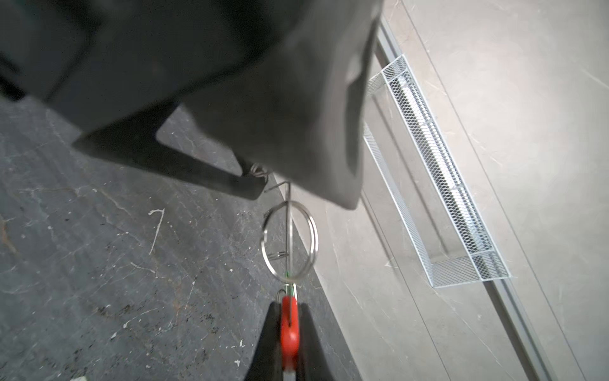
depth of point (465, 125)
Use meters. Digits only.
0.484
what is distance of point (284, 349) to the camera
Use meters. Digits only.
0.067
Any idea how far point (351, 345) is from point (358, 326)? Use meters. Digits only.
0.067
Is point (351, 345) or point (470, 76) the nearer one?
point (470, 76)
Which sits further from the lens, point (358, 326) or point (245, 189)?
point (358, 326)
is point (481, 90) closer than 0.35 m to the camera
no
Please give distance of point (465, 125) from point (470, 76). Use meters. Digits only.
0.098
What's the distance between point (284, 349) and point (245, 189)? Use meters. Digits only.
0.076
